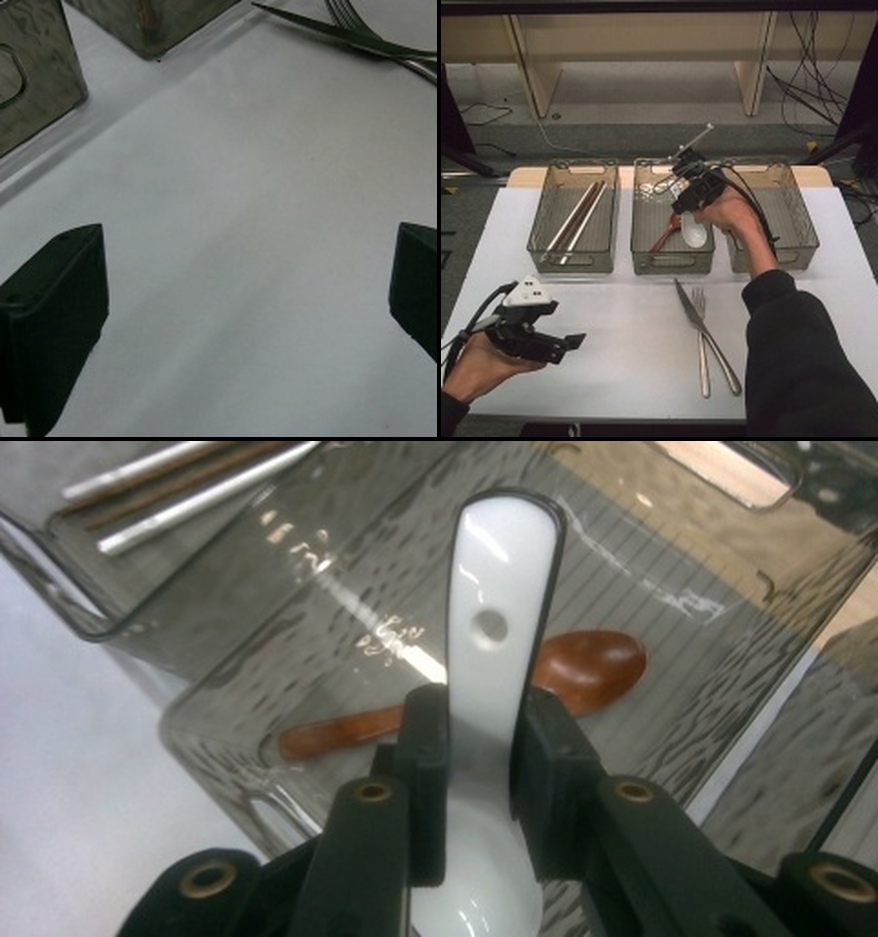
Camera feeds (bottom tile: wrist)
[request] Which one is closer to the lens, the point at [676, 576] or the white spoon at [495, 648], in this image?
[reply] It's the white spoon at [495, 648].
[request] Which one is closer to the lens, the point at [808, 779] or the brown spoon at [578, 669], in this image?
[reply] It's the point at [808, 779].
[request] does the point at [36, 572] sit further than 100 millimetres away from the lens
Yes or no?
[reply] yes
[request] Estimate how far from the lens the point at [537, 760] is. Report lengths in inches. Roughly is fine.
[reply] Estimated at 3 inches.
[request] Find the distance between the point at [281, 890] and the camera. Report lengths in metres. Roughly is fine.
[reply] Close to 0.06 metres.
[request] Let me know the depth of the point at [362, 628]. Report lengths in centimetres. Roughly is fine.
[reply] Roughly 24 centimetres from the viewpoint.
